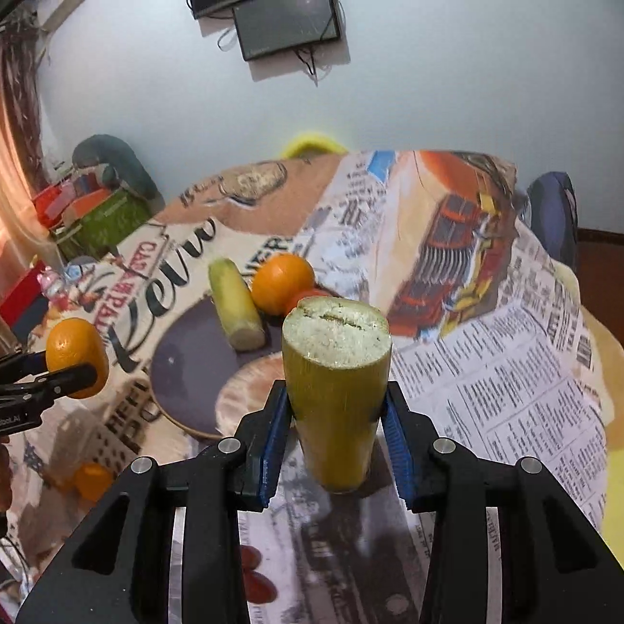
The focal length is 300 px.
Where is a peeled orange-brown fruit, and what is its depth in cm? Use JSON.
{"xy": [284, 276], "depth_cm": 25.3}
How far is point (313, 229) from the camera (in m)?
0.401
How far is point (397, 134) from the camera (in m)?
1.045
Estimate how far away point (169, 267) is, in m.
0.364
